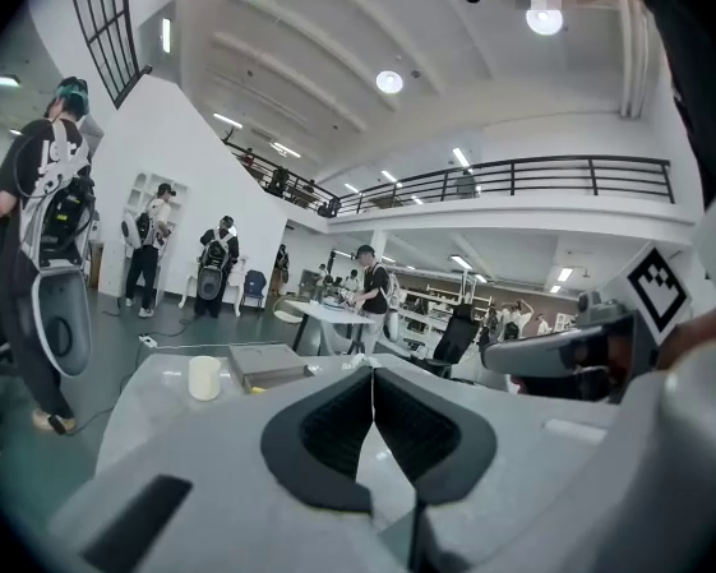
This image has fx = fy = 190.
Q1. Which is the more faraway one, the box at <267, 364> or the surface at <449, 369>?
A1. the surface at <449, 369>

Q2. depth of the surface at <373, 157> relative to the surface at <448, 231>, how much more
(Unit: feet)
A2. 7.5 ft

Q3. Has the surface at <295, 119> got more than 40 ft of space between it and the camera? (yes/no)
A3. no

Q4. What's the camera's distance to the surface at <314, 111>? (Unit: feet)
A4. 16.3 ft

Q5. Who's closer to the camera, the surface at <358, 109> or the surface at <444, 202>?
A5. the surface at <444, 202>

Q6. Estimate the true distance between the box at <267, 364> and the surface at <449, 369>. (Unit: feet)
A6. 4.5 ft

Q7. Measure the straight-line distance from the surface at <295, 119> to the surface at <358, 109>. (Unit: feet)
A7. 7.5 ft

